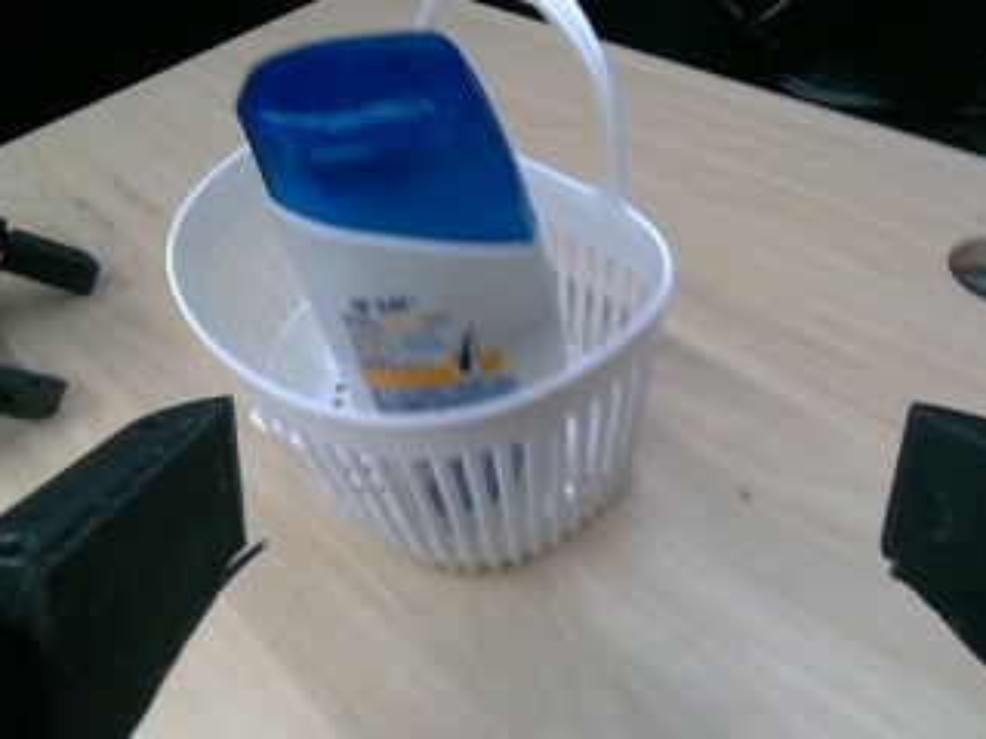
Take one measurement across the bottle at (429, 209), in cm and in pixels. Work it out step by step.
Physical size ≈ 5.0 cm
Edge pixels: (292, 258), (521, 178)
Apparent size = sqrt((521 - 292)^2 + (258 - 178)^2) = 243 px
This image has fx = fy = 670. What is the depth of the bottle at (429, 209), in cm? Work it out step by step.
Distance = focal length * physical size / apparent size = 670 * 5.0 / 243 = 13.8 cm
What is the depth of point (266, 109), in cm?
11.8
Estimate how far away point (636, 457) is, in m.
0.260
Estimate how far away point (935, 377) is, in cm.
26.9
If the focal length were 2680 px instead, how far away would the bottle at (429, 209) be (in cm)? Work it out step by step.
Distance = focal length * physical size / apparent size = 2680 * 5.0 / 243 = 55.1 cm
